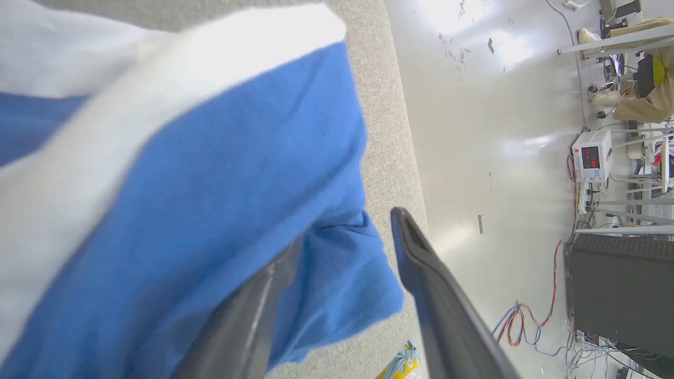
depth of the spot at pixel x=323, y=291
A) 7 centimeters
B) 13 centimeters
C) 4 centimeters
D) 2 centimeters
B)
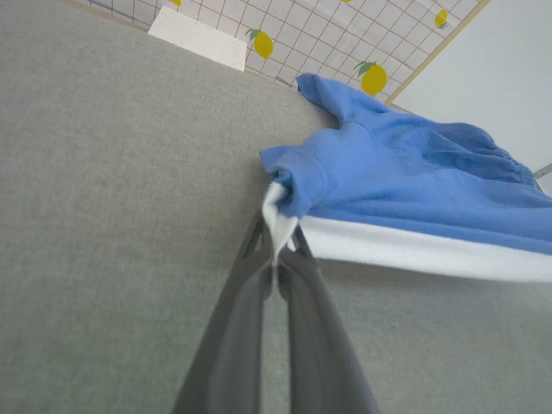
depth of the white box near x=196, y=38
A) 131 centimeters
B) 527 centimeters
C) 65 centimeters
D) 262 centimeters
C)
